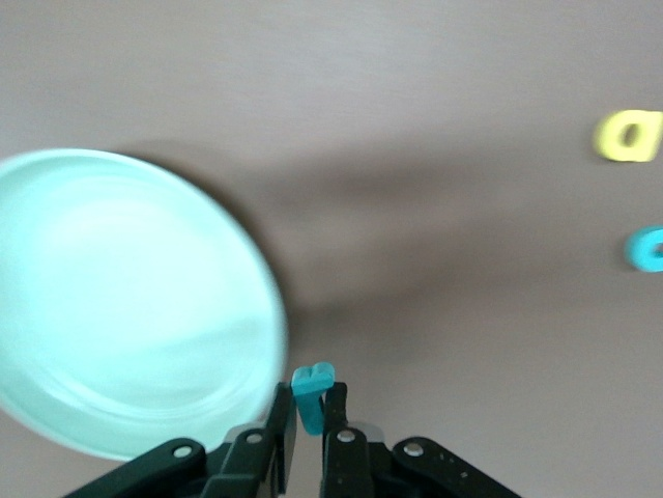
farther target (the small teal foam letter at pixel (312,394), the spot at pixel (209,98)) ... spot at pixel (209,98)
distance camera to the spot at pixel (627,199) (inches) ... 8
the spot at pixel (429,111) camera range (inches) ... 8
spatial distance the spot at pixel (264,473) to the small teal foam letter at pixel (312,394) (inches) ... 2
the spot at pixel (219,240) depth (from camera) (inches) ... 9
